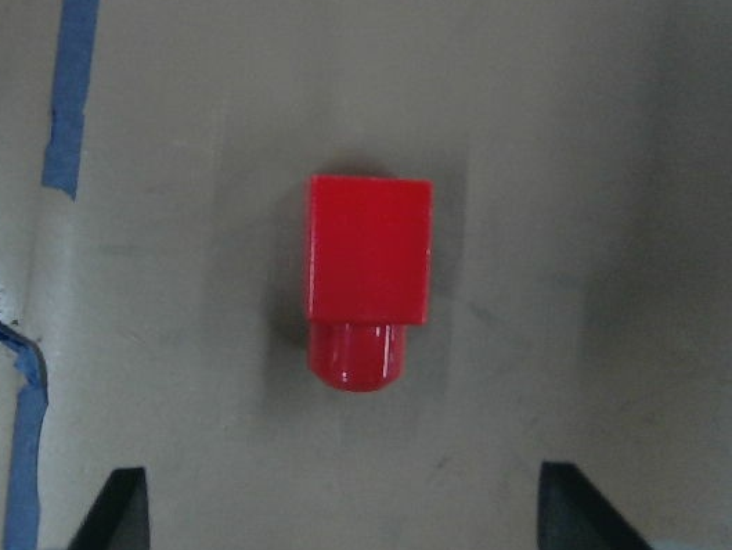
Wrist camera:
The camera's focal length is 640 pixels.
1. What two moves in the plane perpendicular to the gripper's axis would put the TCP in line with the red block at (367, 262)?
Right: 0.007 m; up: 0.053 m
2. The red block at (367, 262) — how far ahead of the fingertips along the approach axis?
0.008 m
